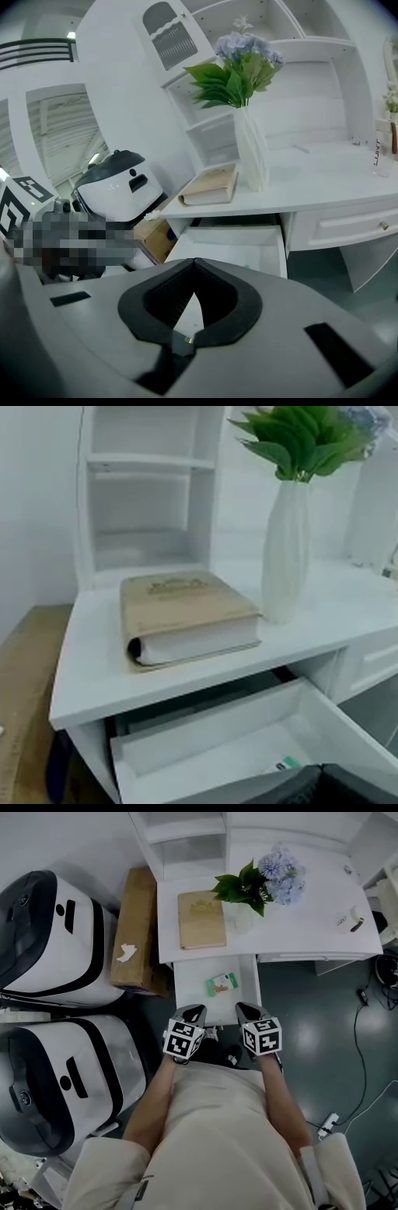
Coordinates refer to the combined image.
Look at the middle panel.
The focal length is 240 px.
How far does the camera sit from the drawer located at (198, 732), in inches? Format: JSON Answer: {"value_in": 14}
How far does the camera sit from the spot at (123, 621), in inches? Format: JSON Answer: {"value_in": 13}
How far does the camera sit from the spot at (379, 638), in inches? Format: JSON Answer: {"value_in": 14}
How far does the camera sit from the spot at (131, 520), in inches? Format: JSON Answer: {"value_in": 30}
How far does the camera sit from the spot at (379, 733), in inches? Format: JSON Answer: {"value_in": 33}
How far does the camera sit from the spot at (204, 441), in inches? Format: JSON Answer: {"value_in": 24}
